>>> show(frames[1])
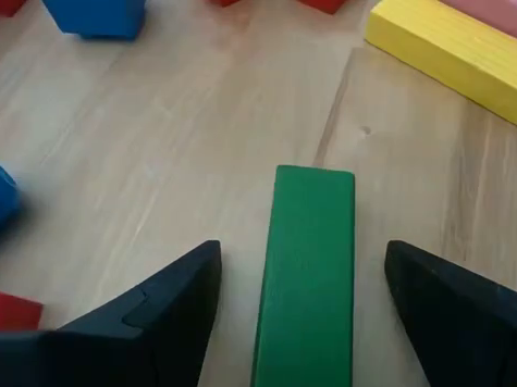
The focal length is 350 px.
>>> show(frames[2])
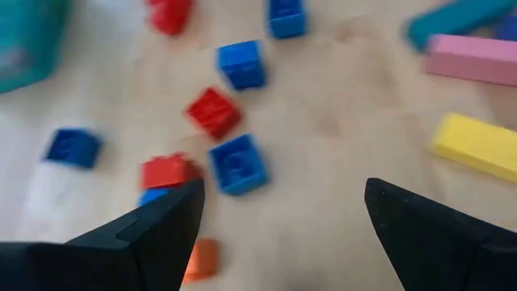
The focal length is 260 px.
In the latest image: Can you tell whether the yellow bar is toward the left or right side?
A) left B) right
B
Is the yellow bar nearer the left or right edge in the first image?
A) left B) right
B
